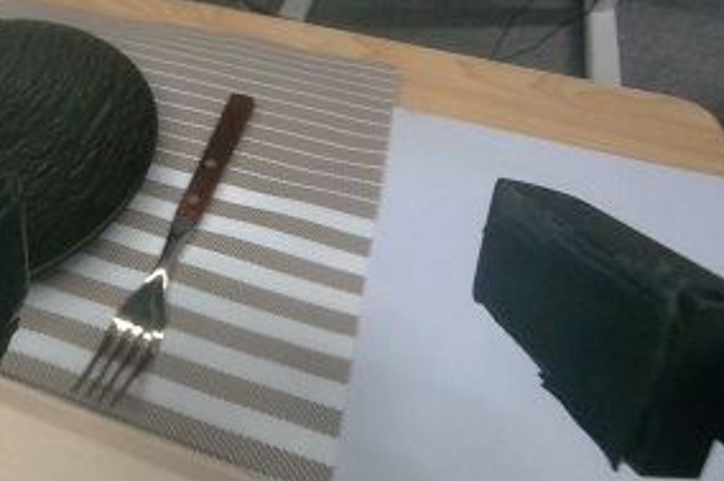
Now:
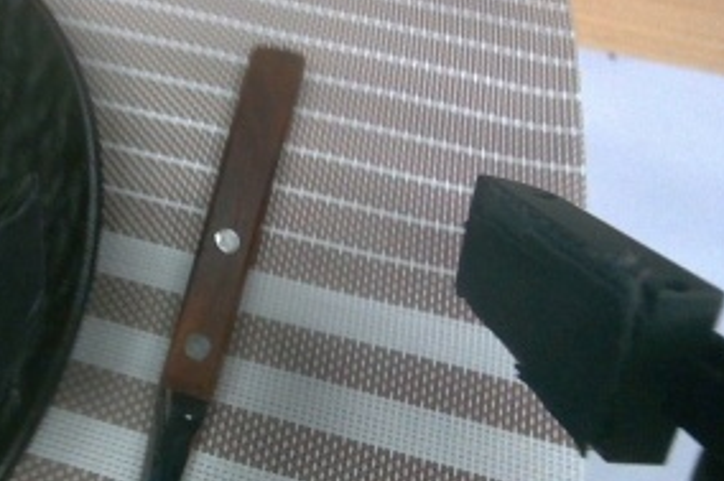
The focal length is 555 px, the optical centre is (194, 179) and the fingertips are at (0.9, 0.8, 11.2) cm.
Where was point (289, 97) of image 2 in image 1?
[245, 114]
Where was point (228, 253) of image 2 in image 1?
[210, 168]
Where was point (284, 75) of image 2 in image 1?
[244, 105]
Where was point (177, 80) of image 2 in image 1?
[193, 108]
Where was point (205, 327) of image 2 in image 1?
[196, 195]
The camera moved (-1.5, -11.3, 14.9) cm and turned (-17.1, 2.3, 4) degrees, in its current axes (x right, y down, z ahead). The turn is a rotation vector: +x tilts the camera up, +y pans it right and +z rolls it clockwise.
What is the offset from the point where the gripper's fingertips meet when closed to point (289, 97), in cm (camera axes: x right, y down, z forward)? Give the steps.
In image 1: (245, 114)
Lens distortion: small
Without the rotation = (245, 114) rotated by (17.1, -2.3, -4) degrees = (215, -68)
Shift in y = -68 - 97 = -165 px
Pixels from centre = -68 - 179 = -247 px
Depth = (focal length * move down - pixels from centre * move ahead) / shift = (555 * (-11.3) - (-247) * 14.9) / (-165) = (-6271.5 - (-3680.3)) / (-165) = -2591.2 / (-165) = 15.7 cm
Right of the camera = (x - centre x) * depth / focal length = (289 - 194) * 15.7 / 555 = 2.7 cm
Down from the camera = (y - centre y) * depth / focal length = (97 - 179) * 15.7 / 555 = -2.3 cm
Offset = (right, down, depth) - fingertips = (2.7, -2.3, 15.7) - (0.9, 0.8, 11.2) = (1.8, -3.1, 4.5) cm
Would the fingertips close on that exact spot? no
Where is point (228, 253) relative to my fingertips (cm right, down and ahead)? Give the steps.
In image 1: (210, 168)
Lens distortion: small
Without the rotation = (210, 168) rotated by (17.1, -2.3, -4) degrees = (181, -4)
Shift in y = -4 - 253 = -257 px
Pixels from centre = -4 - 179 = -183 px
Depth = (focal length * move down - pixels from centre * move ahead) / shift = (555 * (-11.3) - (-183) * 14.9) / (-257) = (-6271.5 - (-2726.7)) / (-257) = -3544.8 / (-257) = 13.8 cm
Right of the camera = (x - centre x) * depth / focal length = (228 - 194) * 13.8 / 555 = 0.8 cm
Down from the camera = (y - centre y) * depth / focal length = (253 - 179) * 13.8 / 555 = 1.8 cm
Offset = (right, down, depth) - fingertips = (0.8, 1.8, 13.8) - (0.9, 0.8, 11.2) = (-0.1, 1.0, 2.6) cm
Would the fingertips close on that exact spot? no
